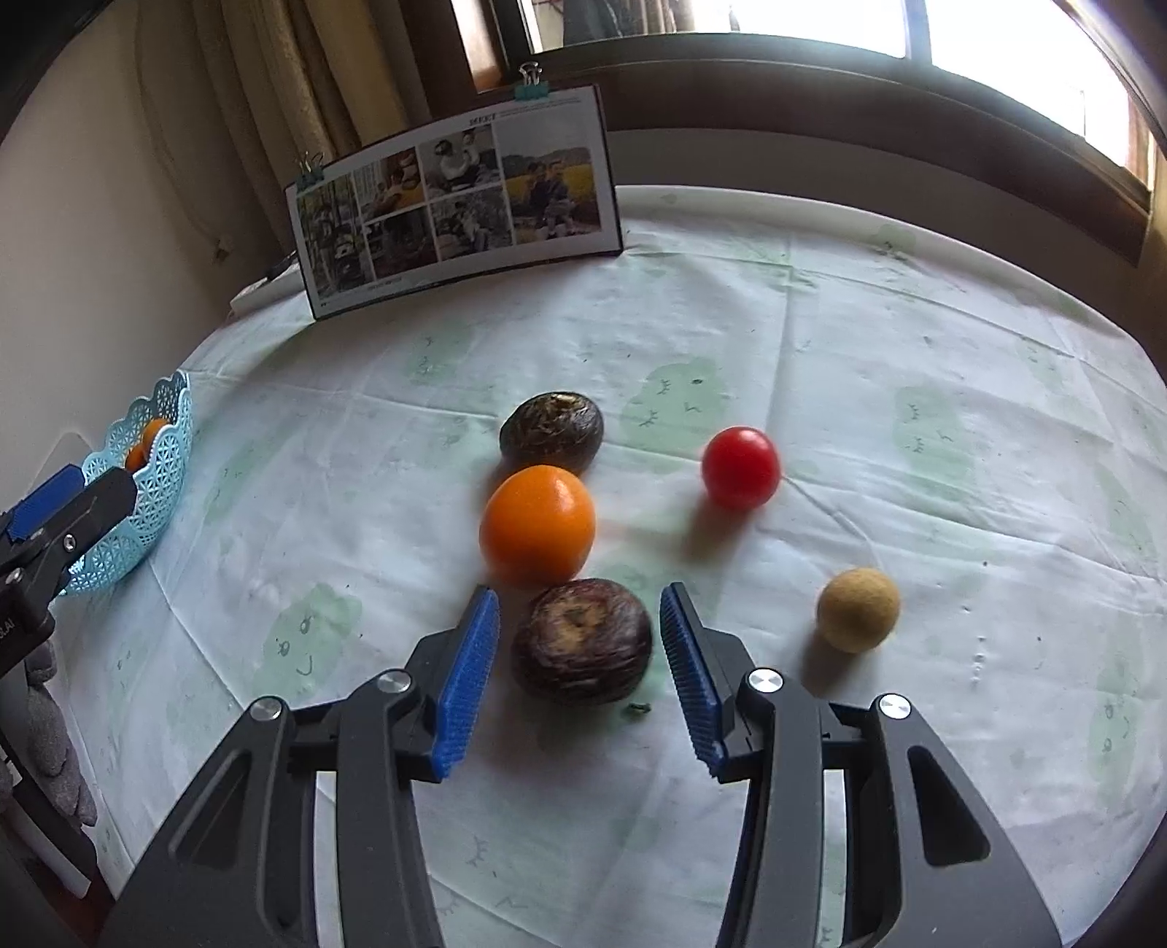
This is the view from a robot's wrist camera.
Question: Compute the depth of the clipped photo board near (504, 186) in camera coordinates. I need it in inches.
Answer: 11.3 in

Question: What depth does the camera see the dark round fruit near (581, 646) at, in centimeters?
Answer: 11.1 cm

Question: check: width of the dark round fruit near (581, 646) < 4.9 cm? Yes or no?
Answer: yes

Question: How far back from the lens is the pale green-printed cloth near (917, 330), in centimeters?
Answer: 20.1 cm

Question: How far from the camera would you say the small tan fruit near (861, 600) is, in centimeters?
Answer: 10.4 cm

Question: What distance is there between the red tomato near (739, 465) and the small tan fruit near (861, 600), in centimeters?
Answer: 6.0 cm

